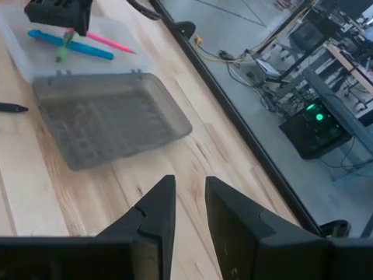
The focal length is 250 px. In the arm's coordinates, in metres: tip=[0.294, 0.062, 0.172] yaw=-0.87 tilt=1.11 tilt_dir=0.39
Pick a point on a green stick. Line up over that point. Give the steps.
Green stick: at (63, 51)
Going straight down, the gripper lands at: (71, 268)
Gap right in the image: about -0.084 m
Gap up in the image: about 0.307 m
Image right, in the arm's axes = (cos(yaw), sin(yaw)) = (cos(-0.87), sin(-0.87)) = (0.645, -0.764)
Image up, in the arm's axes = (-sin(yaw), cos(yaw)) = (0.764, 0.645)
Move = gap right * image right + gap up * image up = -0.084 * (0.645, -0.764) + 0.307 * (0.764, 0.645) = (0.180, 0.262) m
New position = tip + move = (0.294, 0.062) + (0.180, 0.262) = (0.474, 0.324) m
Length of the move = sqrt(0.180^2 + 0.262^2) = 0.318 m
Lined up before the move (within 0.02 m)? 0.318 >= 0.02, so no
